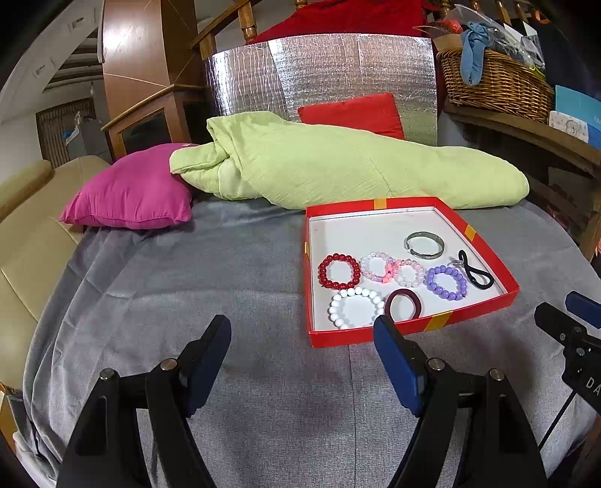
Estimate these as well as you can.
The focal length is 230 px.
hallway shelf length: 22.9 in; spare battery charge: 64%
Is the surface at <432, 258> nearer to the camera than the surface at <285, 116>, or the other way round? the surface at <432, 258>
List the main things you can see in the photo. There are bracelets in a shallow red-edged box, a magenta cushion, a red cushion, a light green bundle of fabric, a wicker basket, a grey cover and black gripper jaws.
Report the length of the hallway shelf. The hallway shelf is 22.9 in long.
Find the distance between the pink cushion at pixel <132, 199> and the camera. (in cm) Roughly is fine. roughly 43 centimeters
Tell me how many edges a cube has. A cube has 12 edges.
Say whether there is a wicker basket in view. Yes, there is a wicker basket in view.
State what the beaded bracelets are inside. a shallow box with red sides
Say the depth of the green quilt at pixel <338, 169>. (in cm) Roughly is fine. roughly 40 centimeters
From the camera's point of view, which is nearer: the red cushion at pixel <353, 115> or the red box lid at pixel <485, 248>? the red box lid
